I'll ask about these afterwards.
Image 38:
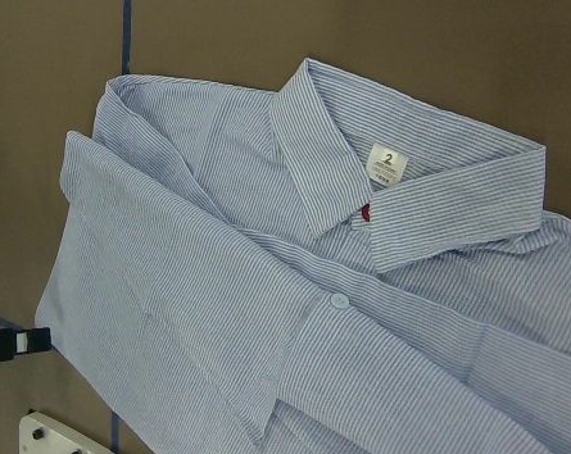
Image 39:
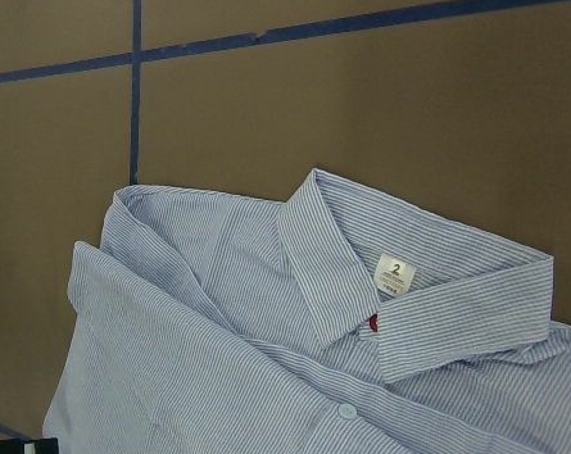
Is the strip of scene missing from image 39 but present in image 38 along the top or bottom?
Bottom.

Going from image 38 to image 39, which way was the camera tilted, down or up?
Up.

